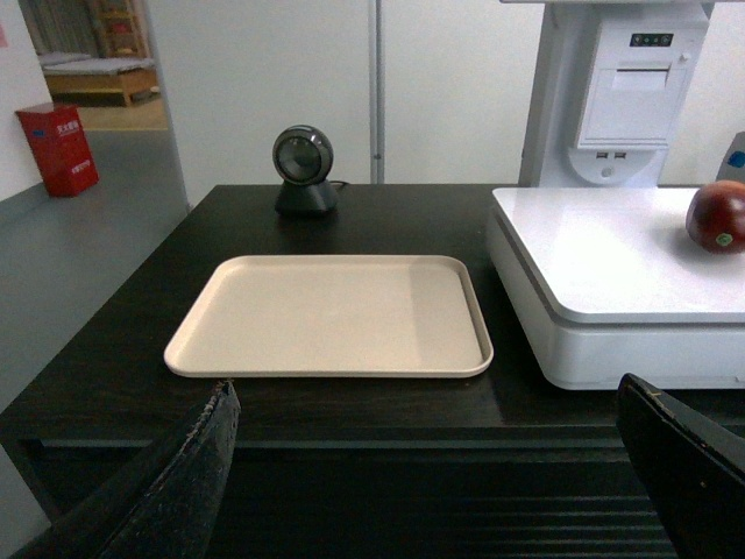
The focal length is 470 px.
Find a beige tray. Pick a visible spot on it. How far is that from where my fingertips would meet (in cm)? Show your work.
Where the fingertips would meet: at (425, 395), depth ≈ 10.0 cm
Beige tray: at (332, 315), depth ≈ 49.7 cm
Ahead = object depth - fingertip depth = 49.7 - 10.0 = 39.7 cm
Right of the fingertips ≈ -6.4 cm
Down from the fingertips ≈ 0.4 cm
Total distance = sqrt(ahead^2 + right^2 + down^2) = sqrt(39.7^2 + (-6.4)^2 + 0.4^2) = 40.2 cm
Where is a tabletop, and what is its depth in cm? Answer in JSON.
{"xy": [128, 349], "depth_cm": 45.0}
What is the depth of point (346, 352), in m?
0.444
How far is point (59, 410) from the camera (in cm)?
38.3
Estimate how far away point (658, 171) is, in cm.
65.6
